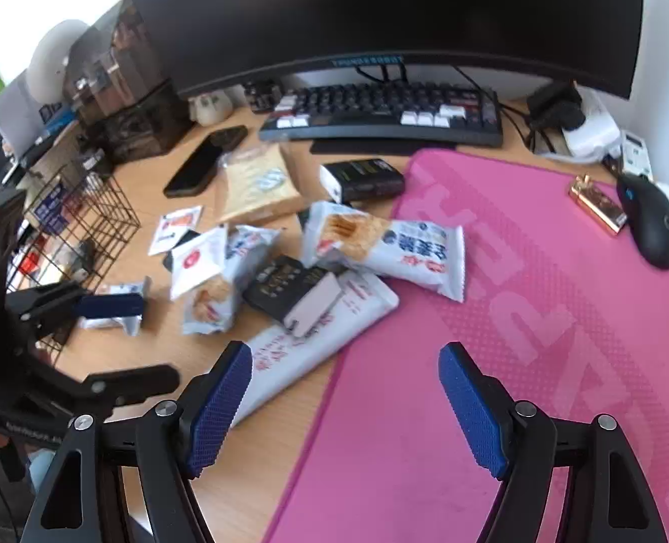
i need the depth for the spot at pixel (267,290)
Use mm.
216 mm

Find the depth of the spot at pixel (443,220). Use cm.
24.6 cm

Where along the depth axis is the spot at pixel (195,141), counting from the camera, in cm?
47.2 cm

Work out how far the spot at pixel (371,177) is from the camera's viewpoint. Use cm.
25.7 cm

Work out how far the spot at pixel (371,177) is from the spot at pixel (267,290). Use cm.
12.9 cm

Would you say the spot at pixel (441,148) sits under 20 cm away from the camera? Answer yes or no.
no

